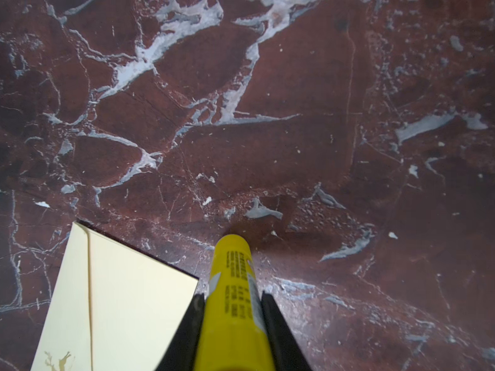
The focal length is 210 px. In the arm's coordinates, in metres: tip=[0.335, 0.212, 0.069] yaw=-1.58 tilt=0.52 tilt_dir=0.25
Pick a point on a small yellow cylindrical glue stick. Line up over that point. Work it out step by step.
Small yellow cylindrical glue stick: pixel (233, 350)
Spot straight below the gripper: (232, 304)
Offset right in the image ≈ 0.005 m
Offset up in the image ≈ 0.006 m, ignoring height (the point only appears below the landing spot because of the viewpoint)
Image right, in the arm's axes = (cos(yaw), sin(yaw)) = (cos(-1.58), sin(-1.58)) = (-0.009, -1.000)
Image up, in the arm's axes = (-sin(yaw), cos(yaw)) = (1.000, -0.009)
Move = offset right × image right + offset up × image up = 0.005 × (-0.009, -1.000) + 0.006 × (1.000, -0.009) = (0.006, -0.005) m
New position = tip + move = (0.335, 0.212) + (0.006, -0.005) = (0.341, 0.207) m
Length of the move = √(0.006² + (-0.005)²) = 0.008 m
Already lined up (within 0.02 m)? 0.008 < 0.02, so yes
